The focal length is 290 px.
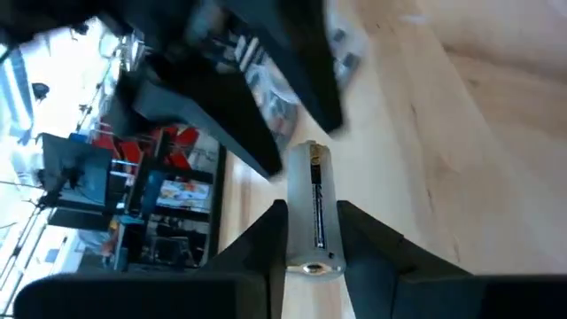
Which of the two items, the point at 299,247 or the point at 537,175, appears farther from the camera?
the point at 537,175

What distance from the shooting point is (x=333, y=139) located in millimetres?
276

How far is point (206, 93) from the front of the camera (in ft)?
0.479

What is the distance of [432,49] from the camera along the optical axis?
194 millimetres

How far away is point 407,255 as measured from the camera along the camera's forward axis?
6.5 cm

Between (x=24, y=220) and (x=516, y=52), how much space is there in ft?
12.549

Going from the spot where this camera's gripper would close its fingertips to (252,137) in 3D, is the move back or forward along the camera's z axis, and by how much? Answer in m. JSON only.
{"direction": "forward", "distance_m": 0.036}

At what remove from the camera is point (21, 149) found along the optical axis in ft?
9.328

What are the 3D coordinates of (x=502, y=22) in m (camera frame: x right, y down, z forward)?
(0.118, -0.076, 0.154)

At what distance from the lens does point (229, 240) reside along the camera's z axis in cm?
48.6

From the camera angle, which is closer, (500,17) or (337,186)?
(500,17)

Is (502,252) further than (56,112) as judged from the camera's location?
No

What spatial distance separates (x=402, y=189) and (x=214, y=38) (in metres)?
0.144

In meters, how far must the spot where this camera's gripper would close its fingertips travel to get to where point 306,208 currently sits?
0.013

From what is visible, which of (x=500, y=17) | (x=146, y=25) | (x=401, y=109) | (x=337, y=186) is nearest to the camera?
(x=146, y=25)

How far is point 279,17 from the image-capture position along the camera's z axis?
0.102 meters

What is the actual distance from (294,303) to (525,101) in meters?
0.232

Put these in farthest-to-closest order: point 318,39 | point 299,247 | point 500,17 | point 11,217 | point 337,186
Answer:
1. point 11,217
2. point 337,186
3. point 500,17
4. point 318,39
5. point 299,247

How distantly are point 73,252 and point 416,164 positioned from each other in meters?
3.337

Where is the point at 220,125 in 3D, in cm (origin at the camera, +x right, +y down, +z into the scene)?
(-3.2, -1.8, 13.9)

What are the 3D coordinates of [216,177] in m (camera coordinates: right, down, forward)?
(-0.148, 0.034, 0.614)

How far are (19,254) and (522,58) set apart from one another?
12.346 ft

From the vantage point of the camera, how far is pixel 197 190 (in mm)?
2457

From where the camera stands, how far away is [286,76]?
0.368ft

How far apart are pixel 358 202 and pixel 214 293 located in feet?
0.650

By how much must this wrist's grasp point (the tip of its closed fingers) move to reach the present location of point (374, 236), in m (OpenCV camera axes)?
(0.013, 0.000, -0.035)

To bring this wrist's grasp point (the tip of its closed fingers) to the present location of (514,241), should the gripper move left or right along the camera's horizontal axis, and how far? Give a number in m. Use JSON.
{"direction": "right", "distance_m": 0.090}
